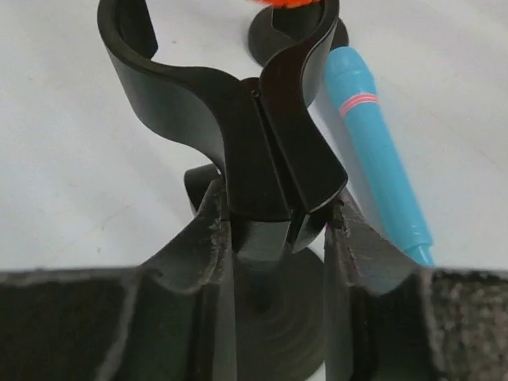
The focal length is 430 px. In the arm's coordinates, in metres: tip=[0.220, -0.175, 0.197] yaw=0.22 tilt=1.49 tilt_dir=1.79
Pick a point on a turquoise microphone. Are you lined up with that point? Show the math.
Turquoise microphone: at (350, 83)
Spot straight below the gripper: (288, 196)
Gap right in the picture ~ 0.062 m
Gap up in the picture ~ 0.198 m
Picture right, in the arm's axes = (cos(yaw), sin(yaw)) = (cos(0.22), sin(0.22)) = (0.976, 0.218)
Picture up, in the arm's axes = (-sin(yaw), cos(yaw)) = (-0.218, 0.976)
Move = gap right * picture right + gap up * picture up = 0.062 * (0.976, 0.218) + 0.198 * (-0.218, 0.976) = (0.017, 0.207) m
Goal = tip + move = (0.220, -0.175) + (0.017, 0.207) = (0.237, 0.032) m
Distance to move = sqrt(0.017**2 + 0.207**2) = 0.208 m
Lined up (within 0.02 m)? 0.208 >= 0.02, so no
